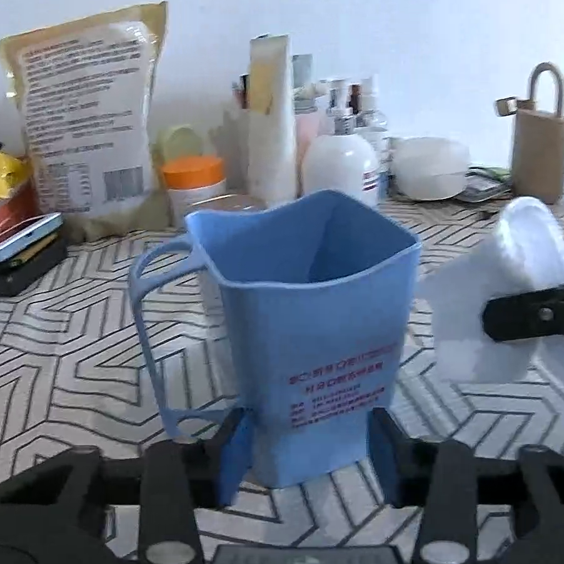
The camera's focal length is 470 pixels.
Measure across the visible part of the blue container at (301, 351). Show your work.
Real size ~ 10.1 cm
Edge pixels: (265, 211), (308, 478)
Apparent size = sqrt((308 - 265)**2 + (478 - 211)**2) = 270 px
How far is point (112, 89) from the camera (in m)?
0.327
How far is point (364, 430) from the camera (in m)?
0.168
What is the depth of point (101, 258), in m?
0.352
